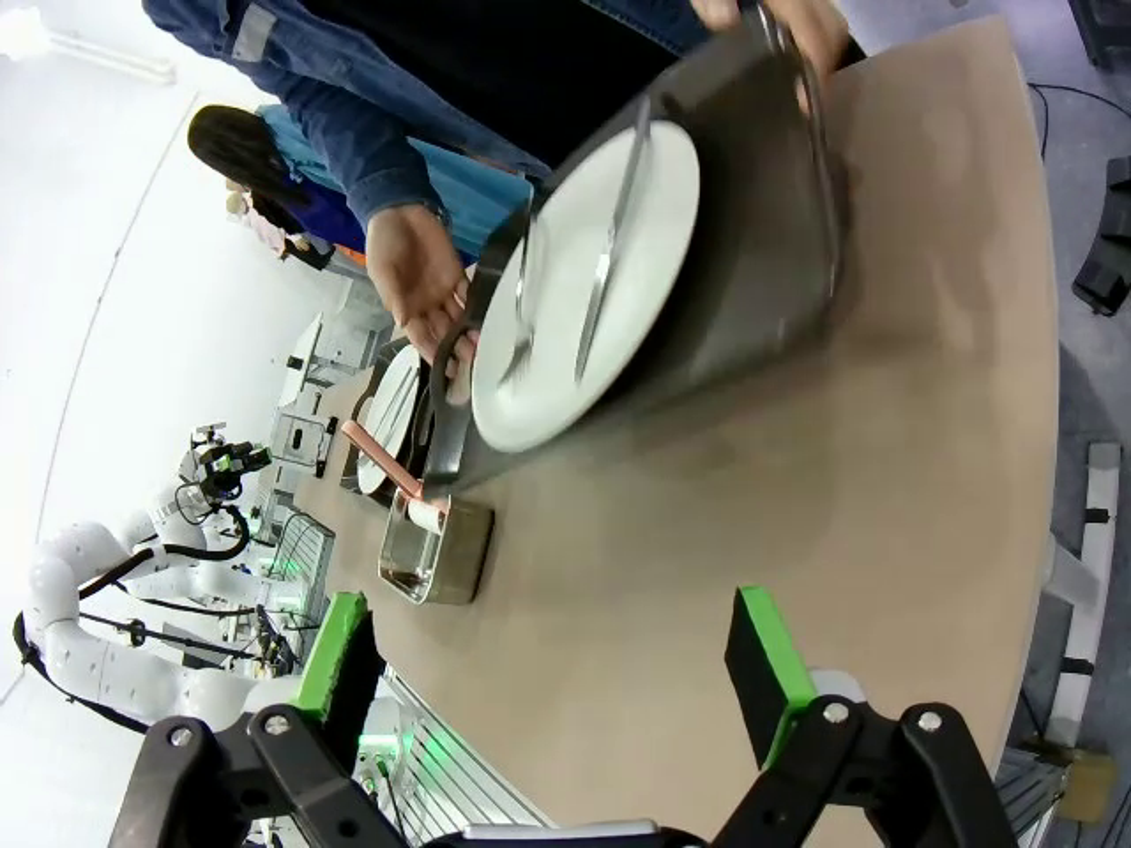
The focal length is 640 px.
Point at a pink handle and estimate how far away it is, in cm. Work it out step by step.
Position in the image: (350, 428)
Edge pixels: (345, 423), (420, 495)
Size in the image = √((420 - 345)² + (495 - 423)²) = 104 px
Real size ≈ 11.4 cm
Distance = focal length × real size / size in the image = 640 × 11.4 / 104 = 70.2 cm
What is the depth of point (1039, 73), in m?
0.971
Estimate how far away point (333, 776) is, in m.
0.081
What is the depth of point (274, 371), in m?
4.883
